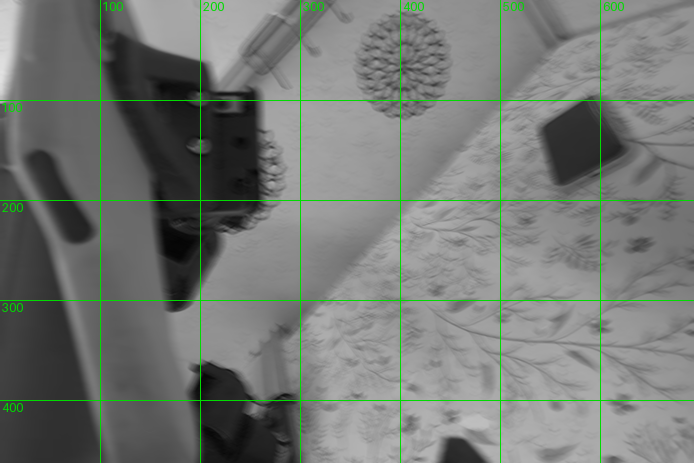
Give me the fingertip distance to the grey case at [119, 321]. approximately 54 mm
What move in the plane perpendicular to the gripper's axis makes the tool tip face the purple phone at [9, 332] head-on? left by 50 mm, then up by 43 mm
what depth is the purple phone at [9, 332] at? approximately 67 mm
